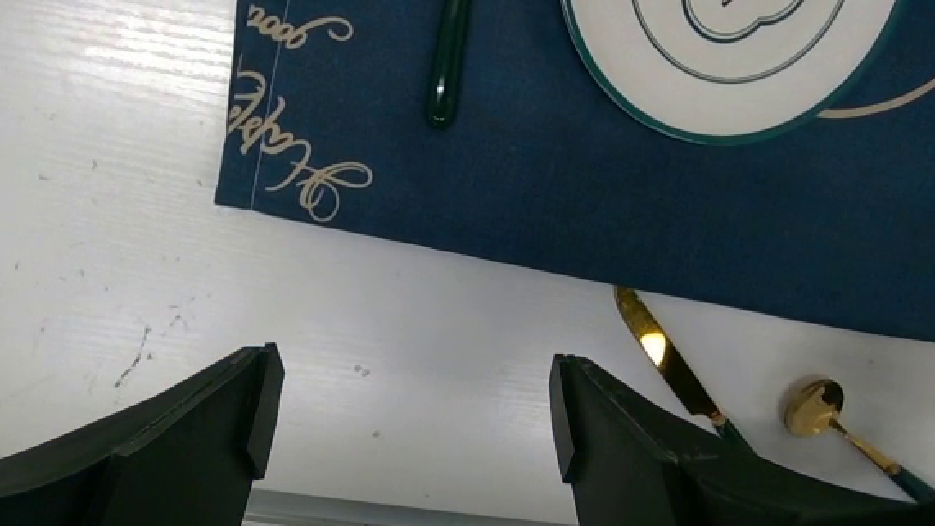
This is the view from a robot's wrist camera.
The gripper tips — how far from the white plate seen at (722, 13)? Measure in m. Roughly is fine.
0.28 meters
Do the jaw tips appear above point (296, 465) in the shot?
Yes
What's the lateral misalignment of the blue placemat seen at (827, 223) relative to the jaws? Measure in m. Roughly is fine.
Right: 0.23 meters
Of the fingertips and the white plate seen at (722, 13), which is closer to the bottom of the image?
The fingertips
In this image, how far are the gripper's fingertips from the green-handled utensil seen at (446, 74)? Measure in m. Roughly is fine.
0.21 meters
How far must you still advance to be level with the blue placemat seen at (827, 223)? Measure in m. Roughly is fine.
0.18 meters
